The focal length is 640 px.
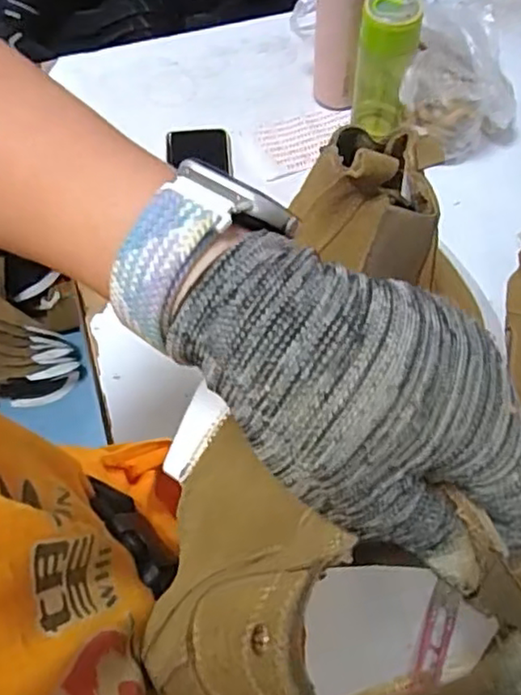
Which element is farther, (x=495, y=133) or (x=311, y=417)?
(x=495, y=133)

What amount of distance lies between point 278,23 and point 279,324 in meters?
0.862

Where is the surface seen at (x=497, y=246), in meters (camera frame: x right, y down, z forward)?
(0.295, -0.126, 0.768)

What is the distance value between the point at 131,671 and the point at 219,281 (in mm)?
179

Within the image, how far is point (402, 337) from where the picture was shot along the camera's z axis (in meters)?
0.193

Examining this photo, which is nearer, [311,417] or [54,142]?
[311,417]

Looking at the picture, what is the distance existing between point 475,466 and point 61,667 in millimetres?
164

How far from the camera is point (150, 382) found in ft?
2.224

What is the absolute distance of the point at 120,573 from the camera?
1.034ft

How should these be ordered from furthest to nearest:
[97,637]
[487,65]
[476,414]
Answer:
[487,65] → [97,637] → [476,414]

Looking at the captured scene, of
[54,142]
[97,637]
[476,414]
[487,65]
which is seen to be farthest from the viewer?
[487,65]

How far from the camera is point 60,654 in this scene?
247 millimetres

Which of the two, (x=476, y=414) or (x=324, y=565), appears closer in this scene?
(x=476, y=414)

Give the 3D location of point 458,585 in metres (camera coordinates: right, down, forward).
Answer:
(0.069, 0.081, 0.220)

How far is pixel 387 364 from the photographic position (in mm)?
186

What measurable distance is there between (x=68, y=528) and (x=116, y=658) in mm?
57

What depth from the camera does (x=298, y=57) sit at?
2.986 feet

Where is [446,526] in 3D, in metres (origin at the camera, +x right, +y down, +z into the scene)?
(0.062, 0.058, 0.211)

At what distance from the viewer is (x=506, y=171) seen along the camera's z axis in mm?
803

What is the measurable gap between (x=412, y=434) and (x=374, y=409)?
1.3 cm

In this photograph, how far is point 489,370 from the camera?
0.194 meters

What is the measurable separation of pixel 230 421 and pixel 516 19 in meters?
0.896

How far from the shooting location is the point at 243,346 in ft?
0.633
